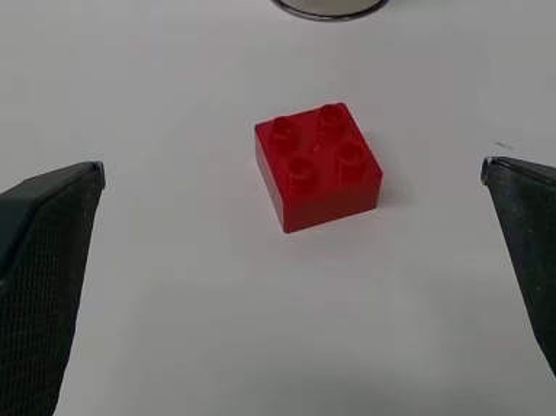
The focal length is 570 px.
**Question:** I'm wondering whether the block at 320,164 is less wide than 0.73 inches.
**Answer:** nope

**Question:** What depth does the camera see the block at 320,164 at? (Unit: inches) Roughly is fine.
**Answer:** Maybe 7 inches.

